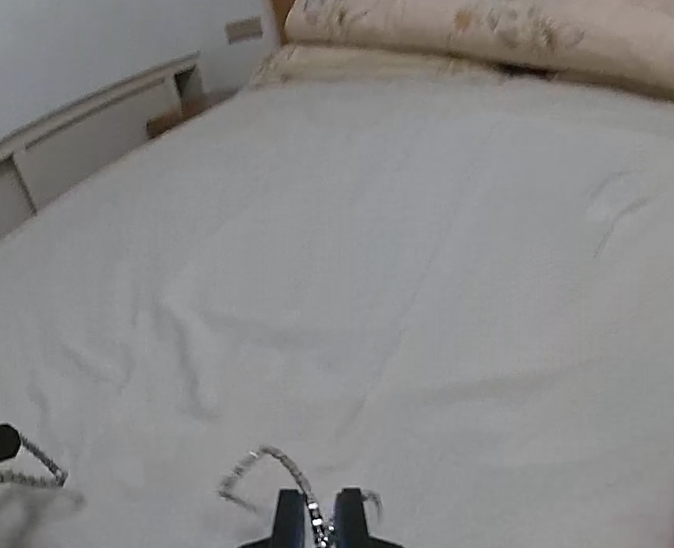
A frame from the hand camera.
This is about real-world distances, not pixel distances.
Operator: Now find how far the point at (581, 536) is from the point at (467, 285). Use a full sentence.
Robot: The distance of the point at (467, 285) from the point at (581, 536) is about 21.1 cm.
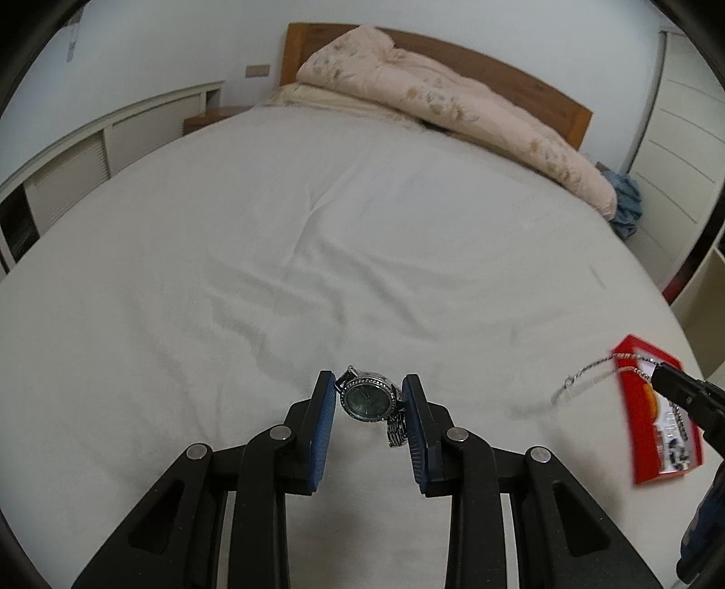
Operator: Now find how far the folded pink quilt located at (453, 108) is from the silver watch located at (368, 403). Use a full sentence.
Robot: The distance of the silver watch located at (368, 403) from the folded pink quilt located at (453, 108) is about 117.9 cm.
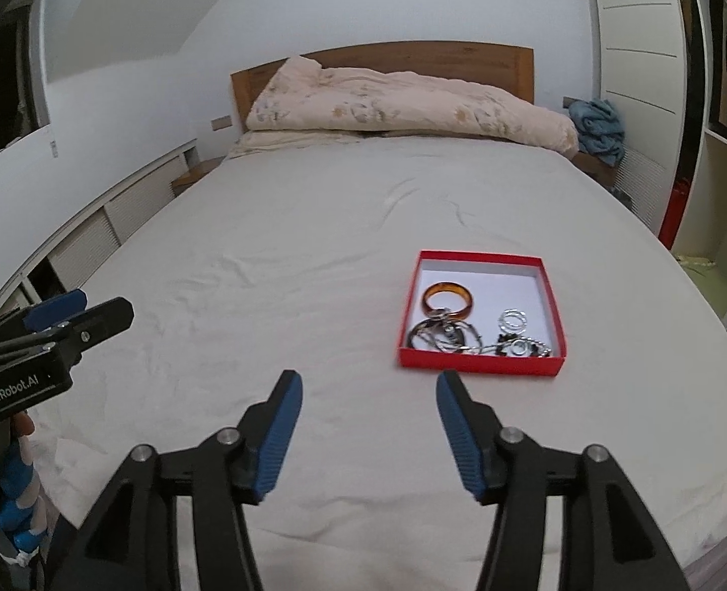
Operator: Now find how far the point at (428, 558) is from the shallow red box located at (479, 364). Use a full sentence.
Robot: The distance of the shallow red box located at (479, 364) from the point at (428, 558) is about 21.8 cm.
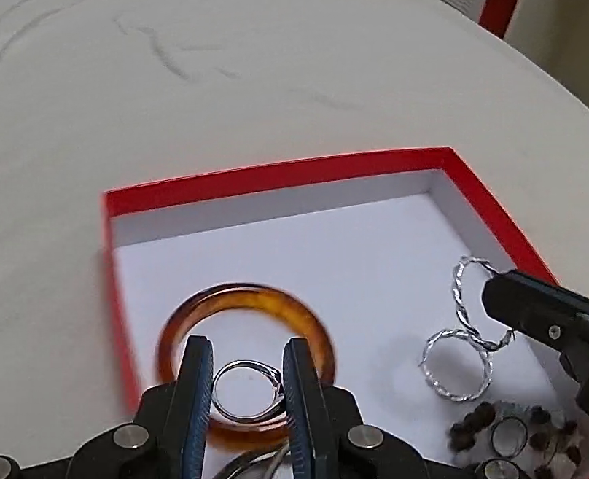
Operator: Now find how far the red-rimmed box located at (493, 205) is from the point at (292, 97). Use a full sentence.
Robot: The distance of the point at (292, 97) from the red-rimmed box located at (493, 205) is about 18.7 cm.
